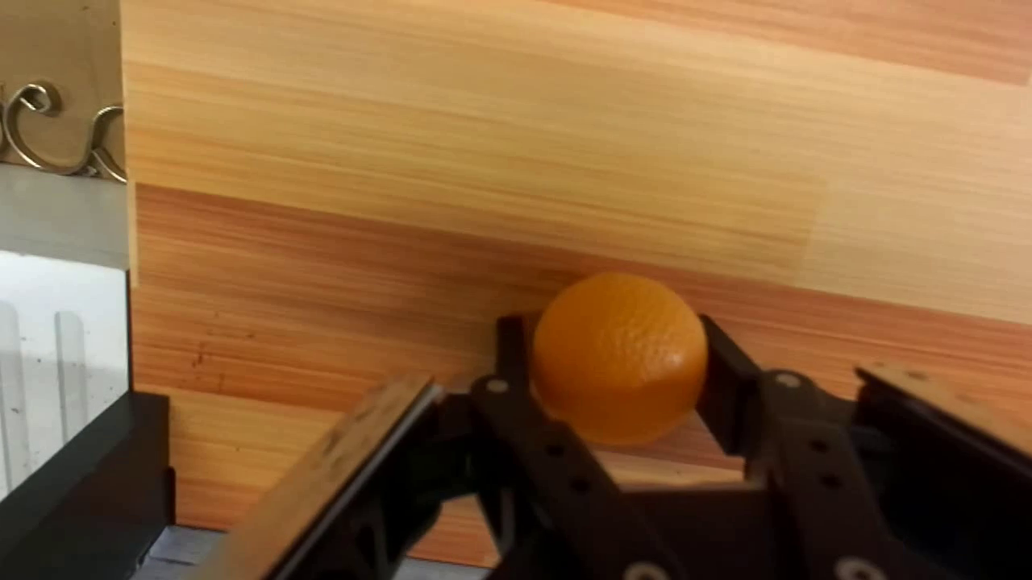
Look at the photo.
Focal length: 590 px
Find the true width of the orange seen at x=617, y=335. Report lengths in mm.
Roughly 42 millimeters.
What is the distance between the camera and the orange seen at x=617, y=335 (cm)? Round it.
14 centimeters, roughly.
